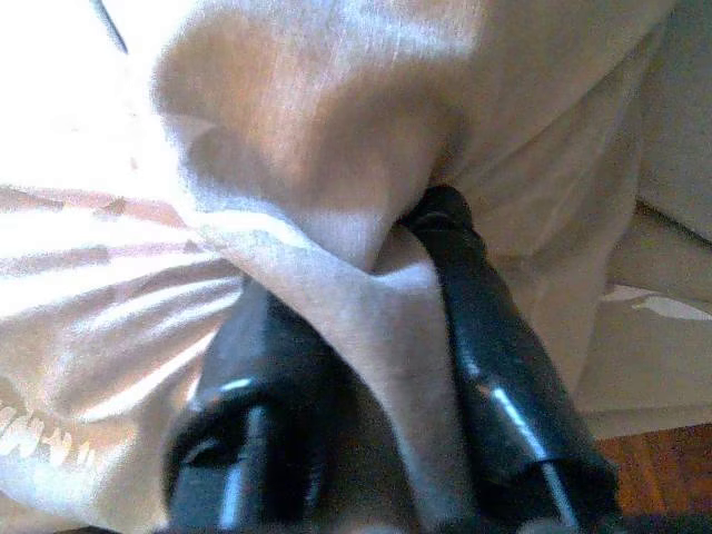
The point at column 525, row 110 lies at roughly 85 mm from the camera.
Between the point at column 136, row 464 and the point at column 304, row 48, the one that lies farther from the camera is the point at column 136, row 464.
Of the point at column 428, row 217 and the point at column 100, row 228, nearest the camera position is the point at column 428, row 217.
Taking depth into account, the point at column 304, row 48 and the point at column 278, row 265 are 30 mm apart.
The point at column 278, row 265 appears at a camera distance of 54 mm.
